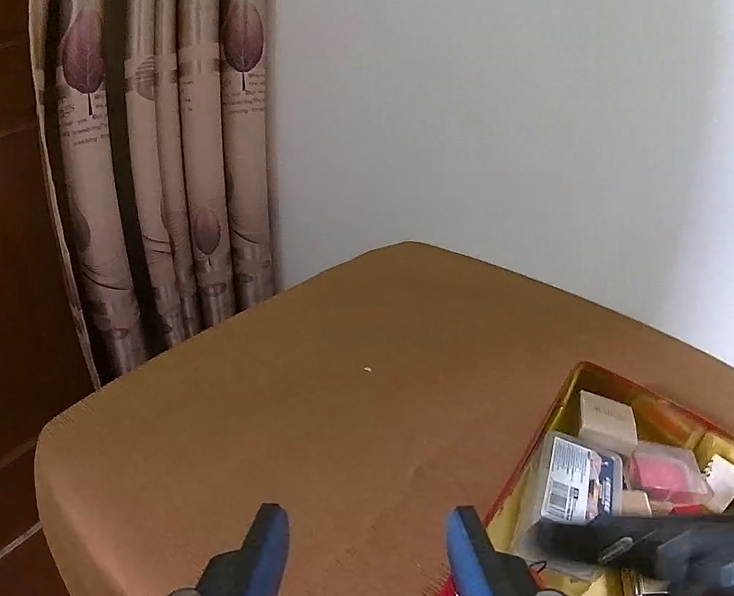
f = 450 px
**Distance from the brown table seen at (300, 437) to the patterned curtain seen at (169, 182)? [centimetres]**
Around 58.7 centimetres

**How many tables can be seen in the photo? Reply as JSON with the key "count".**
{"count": 1}

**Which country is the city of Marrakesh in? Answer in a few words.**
Morocco.

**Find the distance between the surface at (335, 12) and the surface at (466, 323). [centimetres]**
Around 58.6 centimetres

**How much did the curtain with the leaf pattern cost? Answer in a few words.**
Can't tell from the photo.

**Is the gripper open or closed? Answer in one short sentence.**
The gripper is open.

